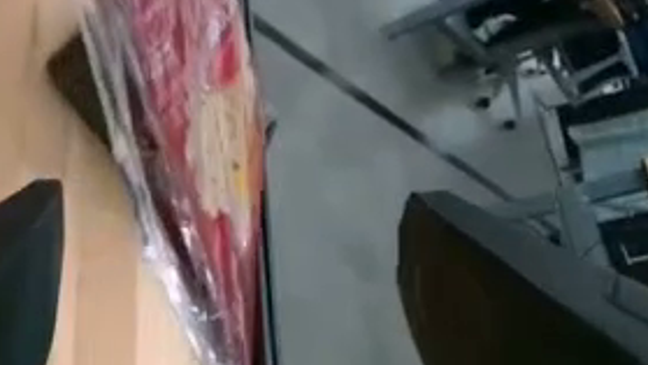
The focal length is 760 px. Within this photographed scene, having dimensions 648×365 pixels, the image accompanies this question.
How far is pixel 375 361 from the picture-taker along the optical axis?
8.281 feet

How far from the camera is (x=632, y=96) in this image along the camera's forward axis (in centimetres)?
399.8

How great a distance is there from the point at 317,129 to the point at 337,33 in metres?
0.537

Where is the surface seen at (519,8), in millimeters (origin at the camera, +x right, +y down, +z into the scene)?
(876, -808, 3641)

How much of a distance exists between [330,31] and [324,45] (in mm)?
120

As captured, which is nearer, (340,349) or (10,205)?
(10,205)

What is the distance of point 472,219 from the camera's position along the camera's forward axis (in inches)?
3.83

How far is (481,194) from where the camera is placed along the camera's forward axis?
3830 millimetres

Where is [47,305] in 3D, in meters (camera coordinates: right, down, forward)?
(-0.034, 0.016, 0.092)

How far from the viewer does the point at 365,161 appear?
9.415ft

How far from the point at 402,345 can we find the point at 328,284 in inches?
17.85

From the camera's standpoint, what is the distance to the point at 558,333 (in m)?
0.077

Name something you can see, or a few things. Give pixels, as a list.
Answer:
- dangling bag (193,173)

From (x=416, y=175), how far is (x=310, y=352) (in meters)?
1.210

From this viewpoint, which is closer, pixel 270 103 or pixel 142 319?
pixel 142 319

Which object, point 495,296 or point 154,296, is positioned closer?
point 495,296

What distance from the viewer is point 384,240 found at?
9.244 feet

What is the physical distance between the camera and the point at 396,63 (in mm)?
3408
